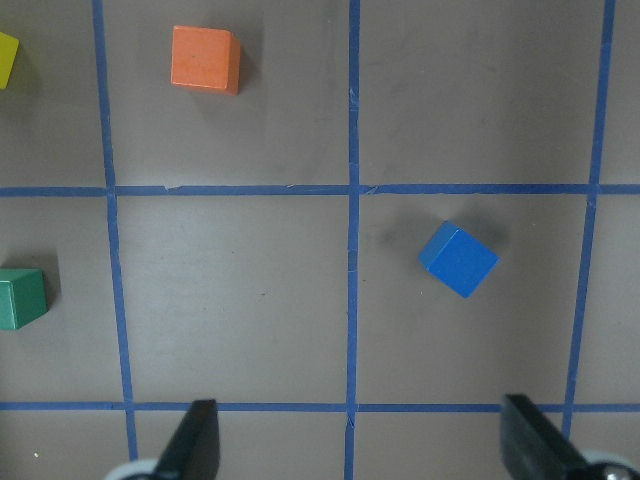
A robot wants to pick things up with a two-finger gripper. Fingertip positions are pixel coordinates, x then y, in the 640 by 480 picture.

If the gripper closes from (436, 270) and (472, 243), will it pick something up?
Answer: No

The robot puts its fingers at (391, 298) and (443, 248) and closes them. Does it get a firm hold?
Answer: No

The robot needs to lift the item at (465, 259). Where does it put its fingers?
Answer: [[422, 278], [486, 234]]

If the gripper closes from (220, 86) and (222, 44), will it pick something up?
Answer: No

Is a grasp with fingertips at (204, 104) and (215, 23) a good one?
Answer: Yes

